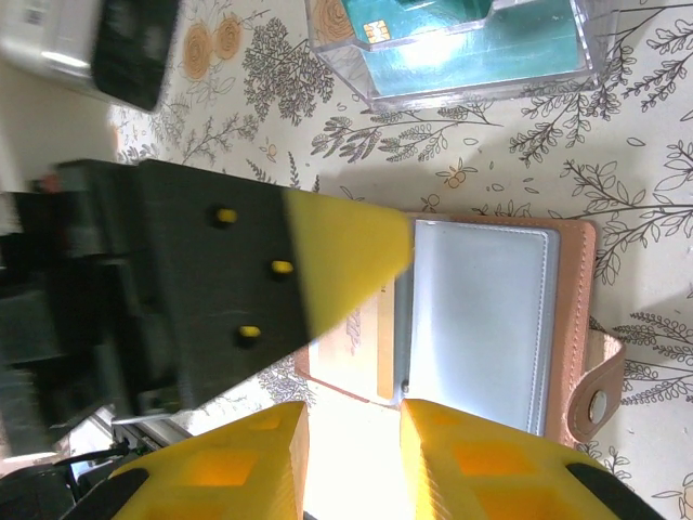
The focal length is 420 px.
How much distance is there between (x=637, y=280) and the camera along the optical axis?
14.8 centimetres

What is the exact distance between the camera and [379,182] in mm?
217

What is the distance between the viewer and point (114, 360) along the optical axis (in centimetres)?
10.1

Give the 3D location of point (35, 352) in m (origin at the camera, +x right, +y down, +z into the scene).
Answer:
(-0.067, 0.020, 0.088)

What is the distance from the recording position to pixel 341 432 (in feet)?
0.84

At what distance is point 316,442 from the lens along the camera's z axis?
26.8cm

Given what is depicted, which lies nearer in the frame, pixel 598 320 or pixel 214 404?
pixel 598 320

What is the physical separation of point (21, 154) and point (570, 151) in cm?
17.7

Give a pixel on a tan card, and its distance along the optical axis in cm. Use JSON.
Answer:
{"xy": [368, 345], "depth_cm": 22.0}

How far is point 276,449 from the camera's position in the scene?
0.07 m

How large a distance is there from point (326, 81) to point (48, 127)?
149mm

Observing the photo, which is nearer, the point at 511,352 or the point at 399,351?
the point at 511,352

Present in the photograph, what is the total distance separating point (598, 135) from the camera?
15.2cm

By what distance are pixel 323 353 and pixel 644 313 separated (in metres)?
0.16

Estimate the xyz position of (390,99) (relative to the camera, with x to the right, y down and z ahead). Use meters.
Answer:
(0.019, -0.077, 0.202)

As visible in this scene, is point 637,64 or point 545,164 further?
point 545,164

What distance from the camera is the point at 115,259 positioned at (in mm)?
100

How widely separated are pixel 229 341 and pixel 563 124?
5.64 inches
